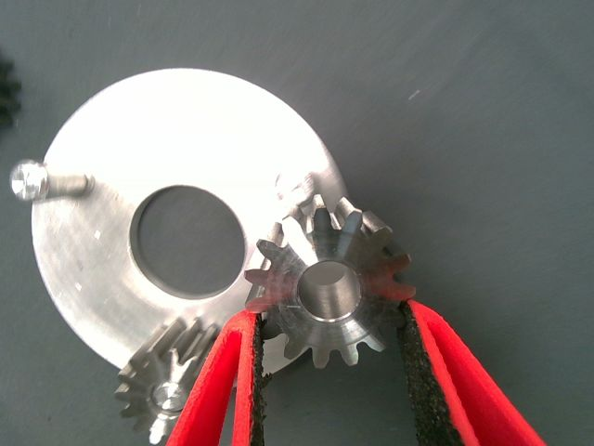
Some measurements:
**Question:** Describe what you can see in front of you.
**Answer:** Your red and black gripper fingers are holding a silver gear with a hole through its center. Beneath and beside it is a round metal plate with a large central hole and upright pegs, and another gear sits near the plate's lower edge. Everything is on a dark grey surface, with part of a dark toothed object at the left edge.

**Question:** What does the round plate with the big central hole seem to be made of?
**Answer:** Shiny silver metal.

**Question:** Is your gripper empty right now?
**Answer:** No, a toothed gear is between the gripper's fingers.

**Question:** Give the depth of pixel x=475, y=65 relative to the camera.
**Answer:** 5.3 in.

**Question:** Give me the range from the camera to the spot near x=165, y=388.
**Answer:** 5.2 in.

